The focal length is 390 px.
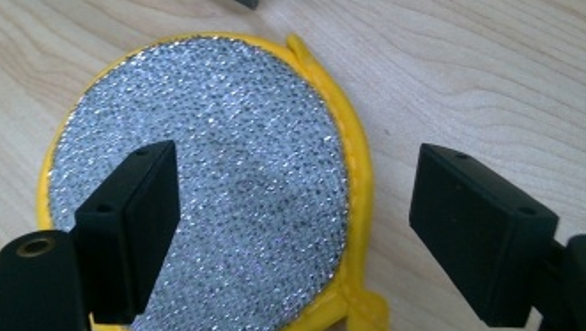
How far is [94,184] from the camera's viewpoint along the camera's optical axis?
12.7 cm

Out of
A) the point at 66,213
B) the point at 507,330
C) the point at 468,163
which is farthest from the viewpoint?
the point at 507,330

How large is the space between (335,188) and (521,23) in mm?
107

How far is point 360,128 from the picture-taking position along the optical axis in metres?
0.134

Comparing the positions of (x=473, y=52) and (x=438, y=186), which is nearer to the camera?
(x=438, y=186)

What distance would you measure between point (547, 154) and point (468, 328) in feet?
0.236

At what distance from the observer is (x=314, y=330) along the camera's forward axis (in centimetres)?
12.4

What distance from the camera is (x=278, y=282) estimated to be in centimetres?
12.3

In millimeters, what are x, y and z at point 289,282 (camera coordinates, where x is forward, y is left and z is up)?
(123, 1, -37)

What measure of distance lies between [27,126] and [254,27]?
0.352ft

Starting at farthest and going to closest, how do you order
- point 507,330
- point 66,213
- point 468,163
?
point 507,330 → point 66,213 → point 468,163

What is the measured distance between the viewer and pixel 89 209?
0.065m

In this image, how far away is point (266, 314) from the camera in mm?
122

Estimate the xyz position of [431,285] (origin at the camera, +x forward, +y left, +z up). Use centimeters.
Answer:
(14.8, -5.1, -4.5)

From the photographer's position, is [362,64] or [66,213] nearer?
[66,213]

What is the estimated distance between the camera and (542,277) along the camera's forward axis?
0.072m

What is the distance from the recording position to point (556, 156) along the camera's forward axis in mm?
153

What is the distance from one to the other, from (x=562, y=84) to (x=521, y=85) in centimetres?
1.5

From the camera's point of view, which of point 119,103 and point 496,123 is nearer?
point 119,103

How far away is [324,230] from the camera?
0.124 meters

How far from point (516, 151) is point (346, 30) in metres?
0.081

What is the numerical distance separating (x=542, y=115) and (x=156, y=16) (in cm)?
16.3

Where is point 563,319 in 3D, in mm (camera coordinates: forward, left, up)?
(65, -43, -25)
